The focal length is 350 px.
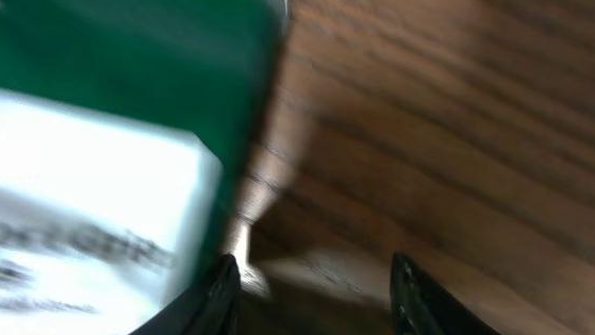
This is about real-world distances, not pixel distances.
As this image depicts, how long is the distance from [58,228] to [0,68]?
0.048 m

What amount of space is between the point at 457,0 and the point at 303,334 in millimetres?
106

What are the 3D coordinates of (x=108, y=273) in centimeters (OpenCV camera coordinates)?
(-5.8, 3.3, 10.8)

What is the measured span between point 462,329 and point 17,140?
121 millimetres

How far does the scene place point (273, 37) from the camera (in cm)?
9.5

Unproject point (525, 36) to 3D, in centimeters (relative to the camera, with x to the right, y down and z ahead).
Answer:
(5.9, -3.4, 8.6)

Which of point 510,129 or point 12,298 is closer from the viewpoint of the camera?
point 510,129

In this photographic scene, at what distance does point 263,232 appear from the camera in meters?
0.106

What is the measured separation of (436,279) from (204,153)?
0.252 ft

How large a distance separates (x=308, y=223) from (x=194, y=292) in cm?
4.1

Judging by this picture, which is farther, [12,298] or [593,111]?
[12,298]

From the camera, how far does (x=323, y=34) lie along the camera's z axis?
0.094 m

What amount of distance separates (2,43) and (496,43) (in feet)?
0.442

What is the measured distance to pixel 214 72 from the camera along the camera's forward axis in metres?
0.096

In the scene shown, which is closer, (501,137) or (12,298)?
(501,137)

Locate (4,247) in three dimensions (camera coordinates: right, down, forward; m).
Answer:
(-0.088, 0.024, 0.107)

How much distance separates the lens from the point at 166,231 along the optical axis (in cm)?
10.5

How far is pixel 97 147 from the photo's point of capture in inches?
3.94

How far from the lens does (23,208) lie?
10.3 centimetres

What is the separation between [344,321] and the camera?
4.19 inches

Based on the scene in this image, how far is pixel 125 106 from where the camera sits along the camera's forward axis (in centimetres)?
9.8
